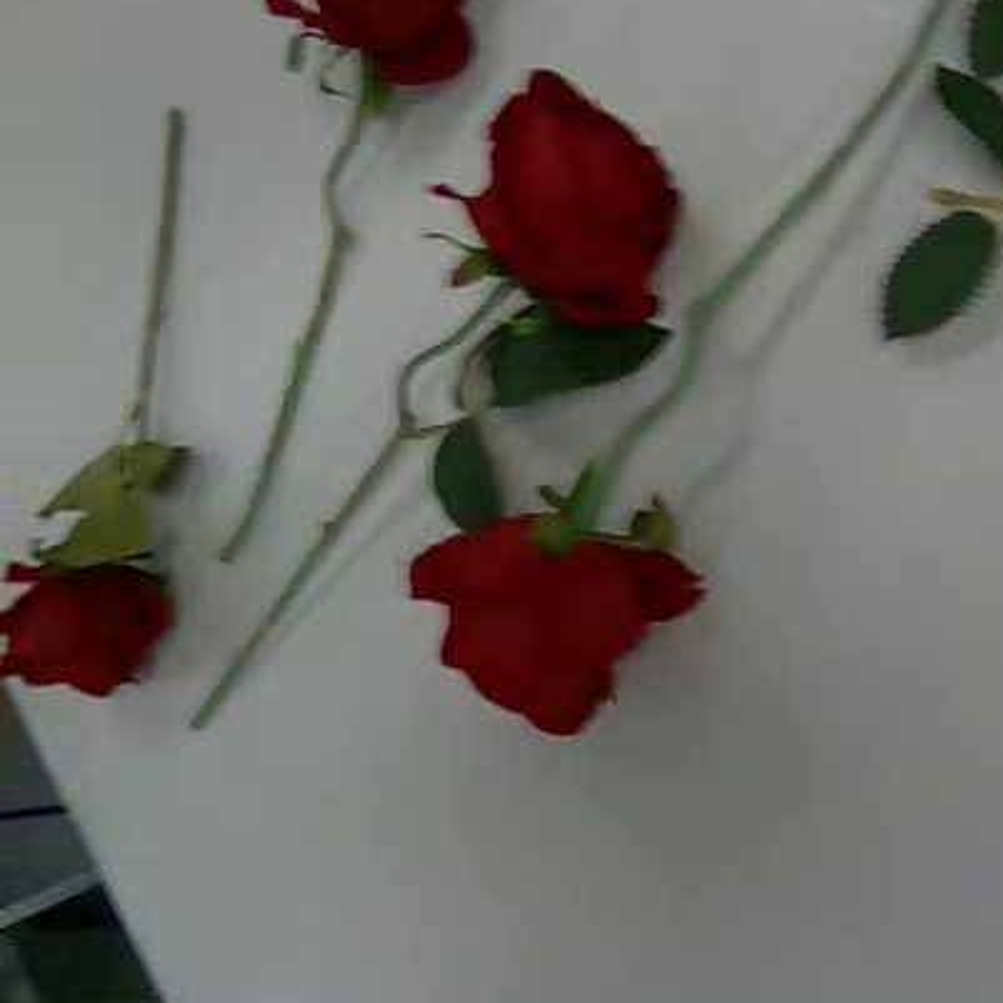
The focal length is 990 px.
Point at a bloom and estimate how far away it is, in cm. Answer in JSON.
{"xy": [551, 641], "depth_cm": 29.9}
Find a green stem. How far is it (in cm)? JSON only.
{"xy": [701, 313], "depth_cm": 35.4}
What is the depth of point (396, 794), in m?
0.407
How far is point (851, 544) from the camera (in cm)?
32.0
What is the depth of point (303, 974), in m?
0.426
